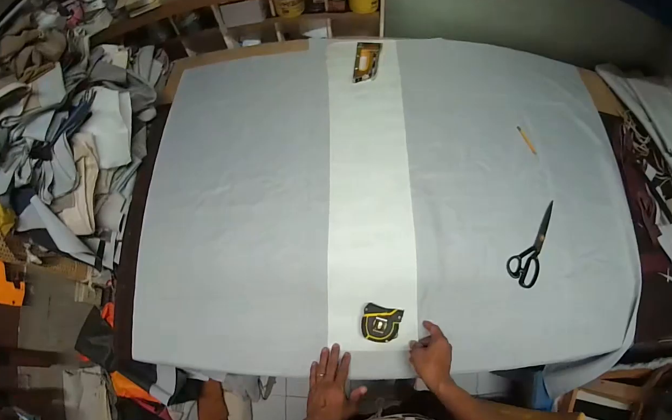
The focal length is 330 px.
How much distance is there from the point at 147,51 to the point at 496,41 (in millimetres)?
1179

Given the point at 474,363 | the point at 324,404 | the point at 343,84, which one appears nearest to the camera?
the point at 324,404

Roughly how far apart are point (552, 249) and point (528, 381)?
555 millimetres

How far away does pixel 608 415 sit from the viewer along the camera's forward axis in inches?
21.86

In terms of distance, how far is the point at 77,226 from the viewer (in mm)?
678

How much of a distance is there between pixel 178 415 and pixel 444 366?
1.07 meters

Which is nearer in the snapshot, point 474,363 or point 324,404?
point 324,404

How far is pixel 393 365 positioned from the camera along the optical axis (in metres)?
0.62

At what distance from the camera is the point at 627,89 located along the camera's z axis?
2.848 feet

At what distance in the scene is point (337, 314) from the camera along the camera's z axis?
68.3cm

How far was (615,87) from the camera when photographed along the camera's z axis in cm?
87.0

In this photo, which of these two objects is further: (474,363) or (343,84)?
(343,84)

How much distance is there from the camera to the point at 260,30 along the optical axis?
3.474 feet

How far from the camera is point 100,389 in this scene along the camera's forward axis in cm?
88.0

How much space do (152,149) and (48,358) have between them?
2.907 ft

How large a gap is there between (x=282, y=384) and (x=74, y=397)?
94.6 centimetres

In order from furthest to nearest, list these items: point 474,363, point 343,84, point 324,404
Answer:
point 343,84 → point 474,363 → point 324,404

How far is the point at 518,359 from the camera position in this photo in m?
0.63

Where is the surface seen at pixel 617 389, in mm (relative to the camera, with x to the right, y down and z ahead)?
(822, 485, 588)

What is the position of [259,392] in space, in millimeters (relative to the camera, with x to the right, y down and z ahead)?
(-358, 820, 1315)

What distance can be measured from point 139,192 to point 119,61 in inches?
16.68

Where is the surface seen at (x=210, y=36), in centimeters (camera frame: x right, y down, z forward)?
(-43.9, -62.8, 100.0)
